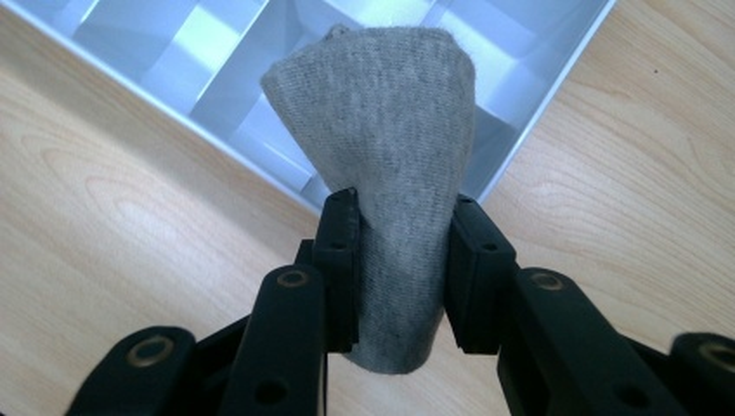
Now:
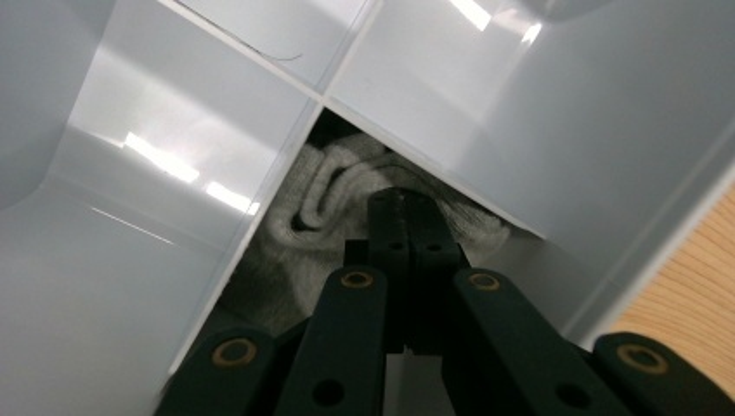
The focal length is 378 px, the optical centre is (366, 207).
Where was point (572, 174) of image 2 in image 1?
[522, 101]
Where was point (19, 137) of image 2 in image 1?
[246, 91]
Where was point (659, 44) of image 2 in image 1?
[558, 44]
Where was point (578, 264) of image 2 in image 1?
[519, 122]
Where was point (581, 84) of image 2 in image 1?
[530, 73]
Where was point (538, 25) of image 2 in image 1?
[512, 61]
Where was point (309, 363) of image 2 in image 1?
on the gripper
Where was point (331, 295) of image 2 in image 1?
on the gripper
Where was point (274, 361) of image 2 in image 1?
on the gripper
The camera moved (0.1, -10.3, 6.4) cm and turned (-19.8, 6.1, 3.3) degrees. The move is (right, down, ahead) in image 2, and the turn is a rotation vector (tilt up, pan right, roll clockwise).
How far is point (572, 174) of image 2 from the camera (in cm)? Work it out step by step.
Same point in image 1: (522, 101)
Lens distortion: small
Corrected for the turn = (522, 101) rotated by (19.8, -6.1, -3.3) degrees = (489, -64)
Parallax in y = -64 - 174 = -238 px
Pixels from centre = -64 - 207 = -271 px
Depth = (focal length * move down - pixels from centre * move ahead) / parallax = (378 * (-10.3) - (-271) * 6.4) / (-238) = (-3893.4 - (-1734.4)) / (-238) = -2159 / (-238) = 9.1 cm
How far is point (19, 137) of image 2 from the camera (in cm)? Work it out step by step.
Same point in image 1: (246, 91)
Lens distortion: small
Corrected for the turn = (246, 91) rotated by (19.8, -6.1, -3.3) degrees = (158, -76)
Parallax in y = -76 - 137 = -213 px
Pixels from centre = -76 - 207 = -283 px
Depth = (focal length * move down - pixels from centre * move ahead) / parallax = (378 * (-10.3) - (-283) * 6.4) / (-213) = (-3893.4 - (-1811.2)) / (-213) = -2082.2 / (-213) = 9.8 cm
